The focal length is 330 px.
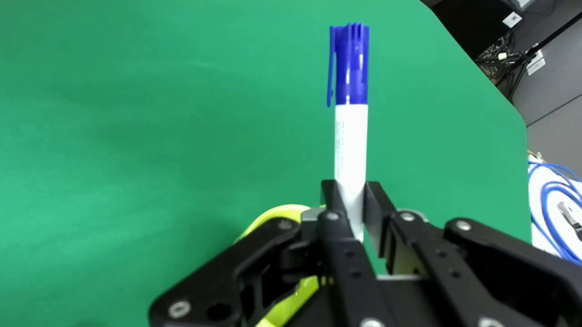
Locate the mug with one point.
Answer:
(295, 298)

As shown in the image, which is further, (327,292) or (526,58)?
(526,58)

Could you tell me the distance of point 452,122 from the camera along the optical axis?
0.562 meters

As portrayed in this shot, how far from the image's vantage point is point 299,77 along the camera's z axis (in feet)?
1.457

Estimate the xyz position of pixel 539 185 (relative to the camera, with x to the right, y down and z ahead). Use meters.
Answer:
(0.472, 0.040, 0.641)

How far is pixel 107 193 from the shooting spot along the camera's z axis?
0.270 m

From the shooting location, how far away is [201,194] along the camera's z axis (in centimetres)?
30.4

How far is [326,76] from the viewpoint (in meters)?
0.470

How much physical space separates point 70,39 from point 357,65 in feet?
1.003

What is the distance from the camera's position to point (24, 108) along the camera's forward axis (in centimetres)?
27.5

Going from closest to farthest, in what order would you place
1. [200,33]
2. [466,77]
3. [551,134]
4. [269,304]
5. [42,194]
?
[269,304], [42,194], [200,33], [466,77], [551,134]

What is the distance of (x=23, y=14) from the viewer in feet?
1.035

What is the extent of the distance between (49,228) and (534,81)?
2776 mm

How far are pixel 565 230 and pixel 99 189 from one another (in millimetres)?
738

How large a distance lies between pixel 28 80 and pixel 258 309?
1.007ft

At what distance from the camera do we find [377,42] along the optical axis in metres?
0.579

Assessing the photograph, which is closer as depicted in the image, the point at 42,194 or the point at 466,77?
the point at 42,194

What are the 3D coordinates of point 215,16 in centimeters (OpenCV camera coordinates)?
(-10.0, -19.3, 43.1)
